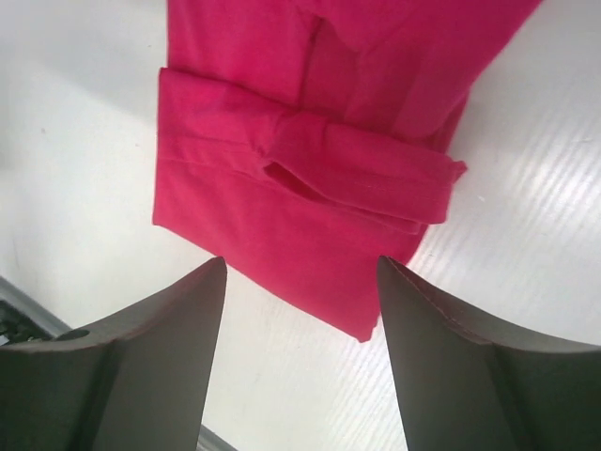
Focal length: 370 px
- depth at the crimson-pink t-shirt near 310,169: 0.203 meters
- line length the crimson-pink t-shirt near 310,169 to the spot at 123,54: 0.200 meters
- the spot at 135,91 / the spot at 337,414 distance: 0.321 meters
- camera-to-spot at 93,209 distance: 0.376 meters
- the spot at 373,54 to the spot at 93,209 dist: 0.322 meters
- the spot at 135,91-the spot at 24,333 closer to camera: The spot at 135,91
